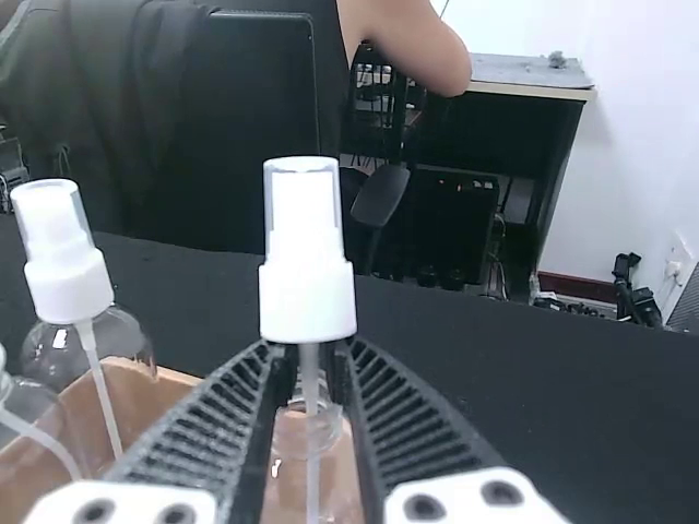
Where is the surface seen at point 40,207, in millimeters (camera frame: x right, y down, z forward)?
(-87, -15, 145)

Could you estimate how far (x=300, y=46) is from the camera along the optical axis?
18.20 inches

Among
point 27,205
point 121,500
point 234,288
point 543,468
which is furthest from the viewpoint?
point 234,288

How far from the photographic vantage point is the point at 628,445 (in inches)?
8.99

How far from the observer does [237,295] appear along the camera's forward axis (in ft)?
1.08

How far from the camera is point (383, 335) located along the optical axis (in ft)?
0.96

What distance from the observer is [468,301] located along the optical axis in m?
0.32

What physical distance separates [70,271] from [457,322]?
21.7cm

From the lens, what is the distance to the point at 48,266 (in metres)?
0.15

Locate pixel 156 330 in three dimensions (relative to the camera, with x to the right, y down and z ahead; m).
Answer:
(-0.112, 0.044, 0.303)

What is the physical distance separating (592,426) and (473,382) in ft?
0.19

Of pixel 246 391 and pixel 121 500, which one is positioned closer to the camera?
pixel 121 500

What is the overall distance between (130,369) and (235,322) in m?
0.13

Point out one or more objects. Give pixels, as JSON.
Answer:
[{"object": "box wall", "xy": [165, 409]}]

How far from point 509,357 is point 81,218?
22.4 cm

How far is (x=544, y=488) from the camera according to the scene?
0.21 m

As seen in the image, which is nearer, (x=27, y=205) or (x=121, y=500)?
(x=121, y=500)

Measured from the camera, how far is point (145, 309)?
319mm
